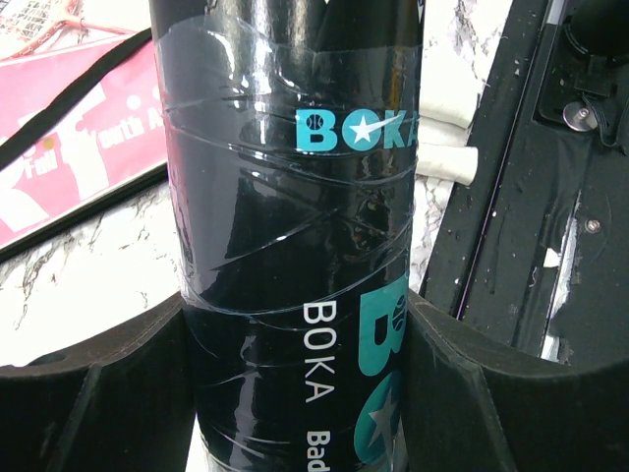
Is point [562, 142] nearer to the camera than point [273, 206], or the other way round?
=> point [273, 206]
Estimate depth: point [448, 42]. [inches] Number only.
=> 14.4
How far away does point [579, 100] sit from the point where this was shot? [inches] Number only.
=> 13.1
